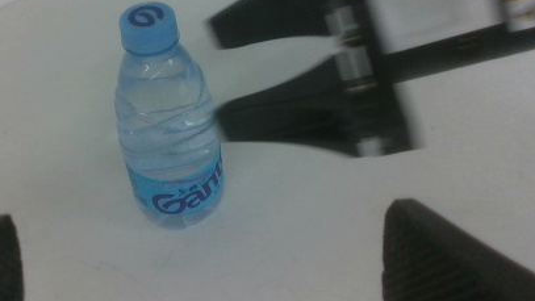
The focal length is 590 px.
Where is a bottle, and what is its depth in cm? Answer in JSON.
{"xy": [167, 130], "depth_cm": 35.1}
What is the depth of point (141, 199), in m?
0.399
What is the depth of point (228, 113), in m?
0.307
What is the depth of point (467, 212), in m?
0.395
